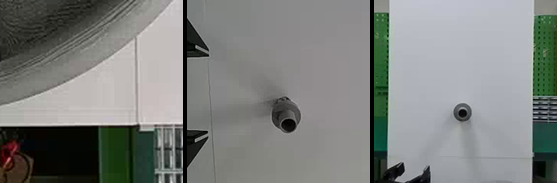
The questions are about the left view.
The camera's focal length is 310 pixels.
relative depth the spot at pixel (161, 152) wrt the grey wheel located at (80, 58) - 100.5 centimeters
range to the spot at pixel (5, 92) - 11.5 centimeters
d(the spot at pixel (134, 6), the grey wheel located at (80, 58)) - 2.6 centimeters
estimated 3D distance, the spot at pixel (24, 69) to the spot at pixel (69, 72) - 1.6 centimeters
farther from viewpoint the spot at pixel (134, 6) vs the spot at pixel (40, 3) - the spot at pixel (40, 3)
